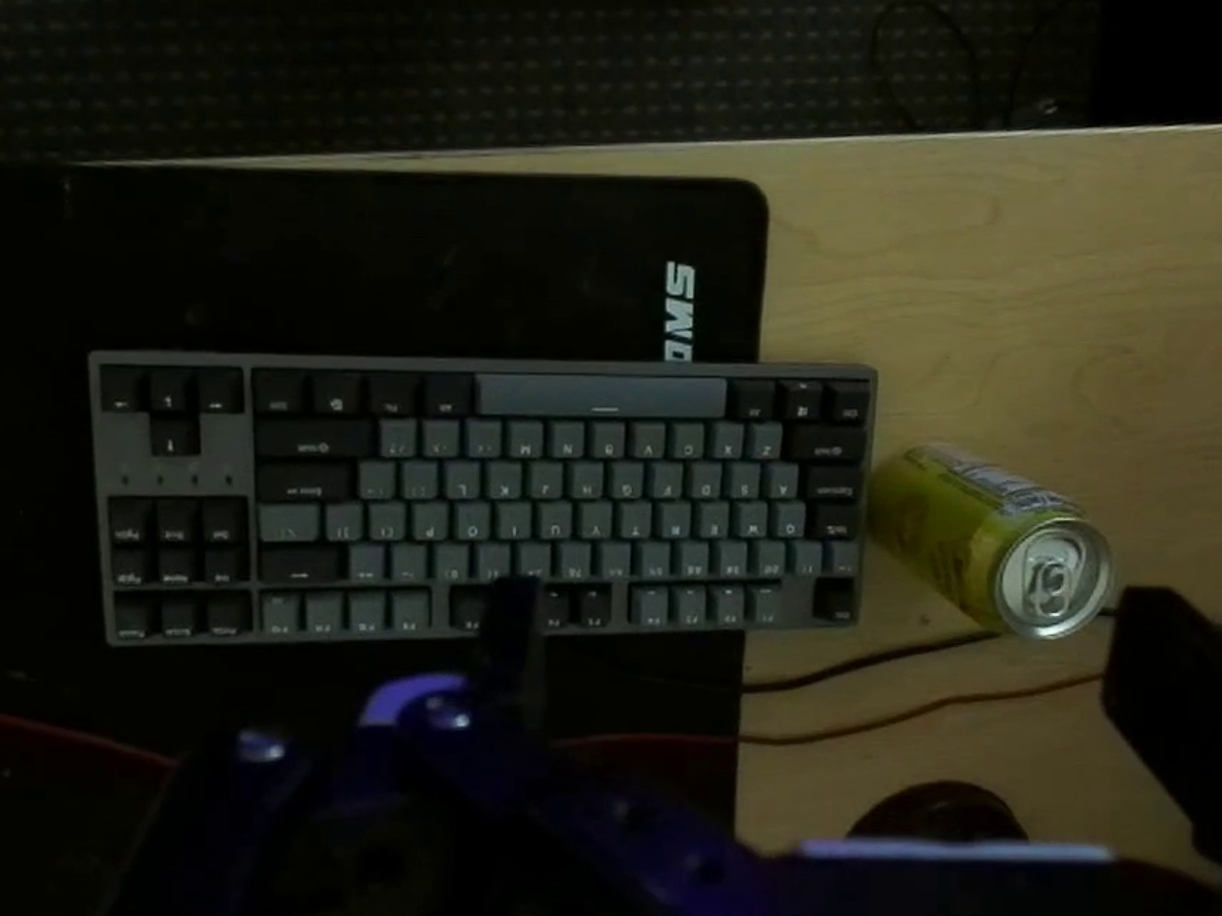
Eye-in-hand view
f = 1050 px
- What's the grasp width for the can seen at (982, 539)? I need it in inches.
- 2.5 in
